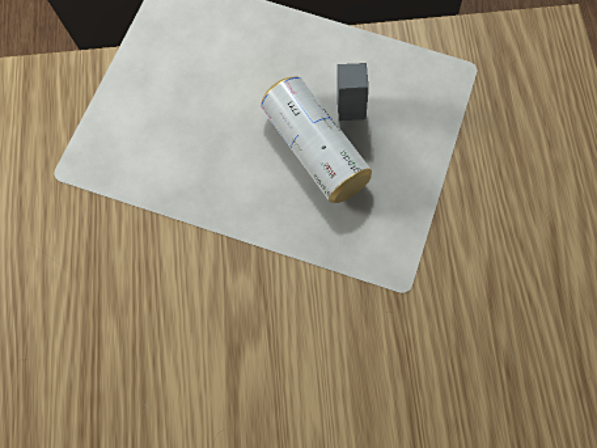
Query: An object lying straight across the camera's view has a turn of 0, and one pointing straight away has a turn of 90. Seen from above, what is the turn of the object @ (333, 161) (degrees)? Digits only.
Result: 56
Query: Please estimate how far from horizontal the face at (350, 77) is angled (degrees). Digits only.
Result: 0
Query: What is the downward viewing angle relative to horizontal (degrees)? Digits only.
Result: 73
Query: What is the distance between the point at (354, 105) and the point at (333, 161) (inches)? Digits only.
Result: 3.0
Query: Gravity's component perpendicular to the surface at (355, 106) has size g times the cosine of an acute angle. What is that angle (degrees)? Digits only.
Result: 90
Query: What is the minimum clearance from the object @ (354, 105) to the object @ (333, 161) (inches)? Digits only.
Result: 0.5
